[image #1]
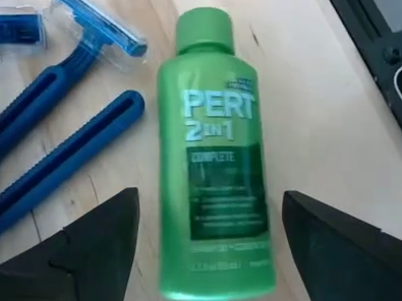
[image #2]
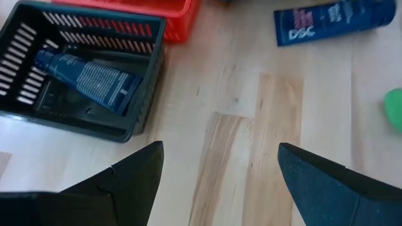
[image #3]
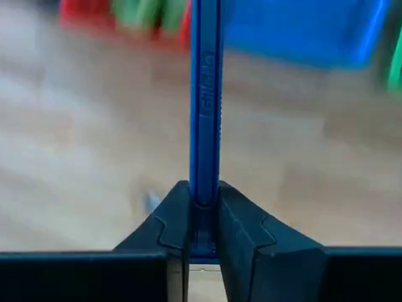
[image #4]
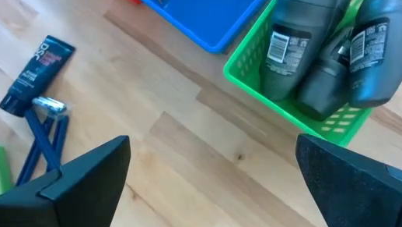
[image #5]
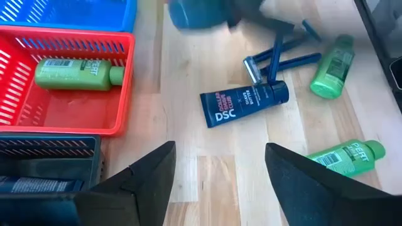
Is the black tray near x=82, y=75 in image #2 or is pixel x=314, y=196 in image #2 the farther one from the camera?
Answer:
black tray near x=82, y=75 in image #2
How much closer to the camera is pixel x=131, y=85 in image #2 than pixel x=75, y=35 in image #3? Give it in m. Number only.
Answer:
0.062
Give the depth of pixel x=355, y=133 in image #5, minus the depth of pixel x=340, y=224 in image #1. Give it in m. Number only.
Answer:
0.173
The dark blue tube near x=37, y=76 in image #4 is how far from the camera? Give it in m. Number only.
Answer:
0.288
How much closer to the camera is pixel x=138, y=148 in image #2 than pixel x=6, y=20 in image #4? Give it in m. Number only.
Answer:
0.125
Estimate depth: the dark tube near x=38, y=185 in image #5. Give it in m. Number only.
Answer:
0.198
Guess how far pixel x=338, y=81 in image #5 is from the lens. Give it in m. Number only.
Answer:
0.249
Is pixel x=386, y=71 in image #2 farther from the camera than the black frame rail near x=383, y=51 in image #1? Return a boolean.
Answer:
true
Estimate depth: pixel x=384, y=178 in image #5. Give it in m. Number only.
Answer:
0.236
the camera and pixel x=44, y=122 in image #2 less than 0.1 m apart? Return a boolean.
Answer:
false
